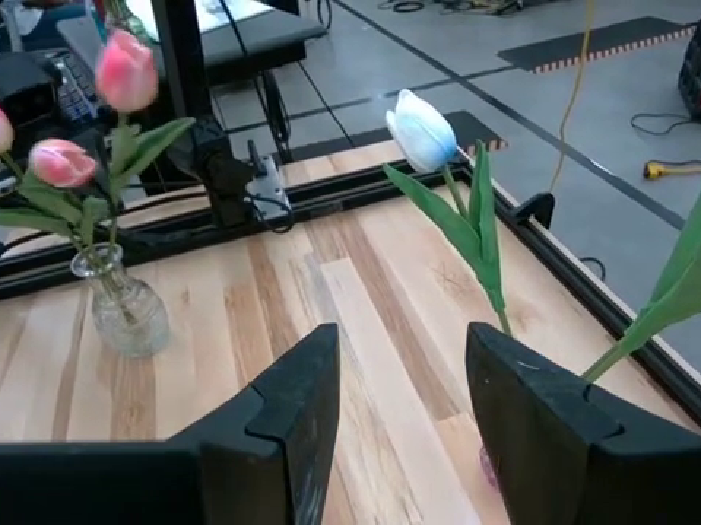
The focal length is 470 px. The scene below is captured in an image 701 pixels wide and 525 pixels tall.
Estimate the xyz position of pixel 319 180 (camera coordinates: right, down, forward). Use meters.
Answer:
(-0.051, -0.136, 0.778)

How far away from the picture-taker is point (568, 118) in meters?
2.882

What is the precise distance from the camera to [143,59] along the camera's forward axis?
0.359m

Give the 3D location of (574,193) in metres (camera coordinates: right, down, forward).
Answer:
(1.105, -0.342, 2.293)

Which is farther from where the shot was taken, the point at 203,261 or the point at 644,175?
the point at 644,175

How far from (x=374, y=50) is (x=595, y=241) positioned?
2968mm

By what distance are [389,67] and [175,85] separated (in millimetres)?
3609

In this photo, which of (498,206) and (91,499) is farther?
(498,206)

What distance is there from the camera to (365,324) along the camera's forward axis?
561mm

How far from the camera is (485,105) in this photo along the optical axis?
3.141 m

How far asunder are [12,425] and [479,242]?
522 mm

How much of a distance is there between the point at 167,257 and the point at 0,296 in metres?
0.228

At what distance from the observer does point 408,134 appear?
0.868 ft

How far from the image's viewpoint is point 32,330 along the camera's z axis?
60.6 cm

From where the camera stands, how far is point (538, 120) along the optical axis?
9.531ft

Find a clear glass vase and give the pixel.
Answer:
(123, 309)

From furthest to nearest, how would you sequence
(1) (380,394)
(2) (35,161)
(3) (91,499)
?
(1) (380,394), (2) (35,161), (3) (91,499)

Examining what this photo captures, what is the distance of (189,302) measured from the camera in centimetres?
61.8
